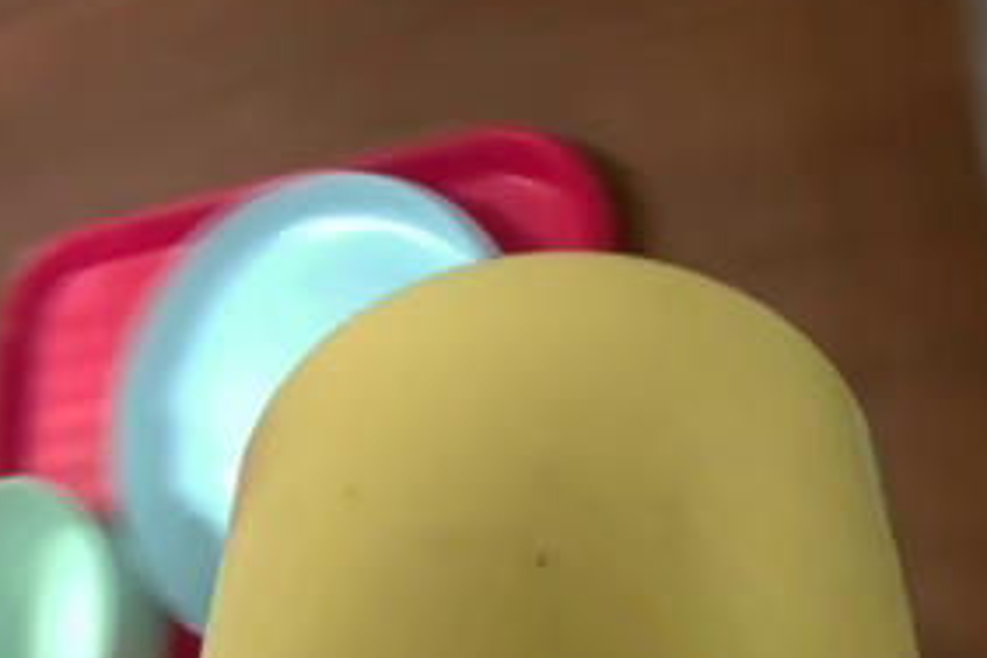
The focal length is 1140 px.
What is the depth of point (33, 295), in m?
0.52
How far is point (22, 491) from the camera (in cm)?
45.2
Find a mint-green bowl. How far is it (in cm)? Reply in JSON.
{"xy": [26, 628], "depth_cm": 48.3}
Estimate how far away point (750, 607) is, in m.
0.08
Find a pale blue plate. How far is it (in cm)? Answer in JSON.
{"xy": [344, 236], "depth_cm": 45.1}
